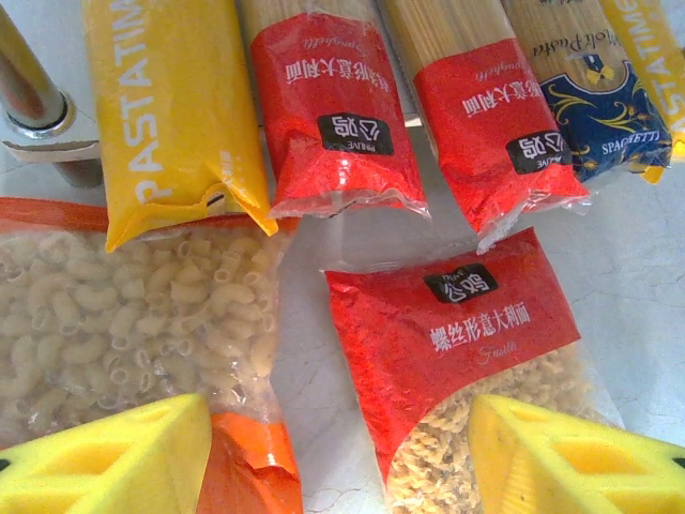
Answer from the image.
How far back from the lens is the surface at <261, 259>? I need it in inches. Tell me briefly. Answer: The camera is 9.0 in from the surface at <261, 259>.
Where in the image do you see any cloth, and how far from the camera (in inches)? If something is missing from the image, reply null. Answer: null
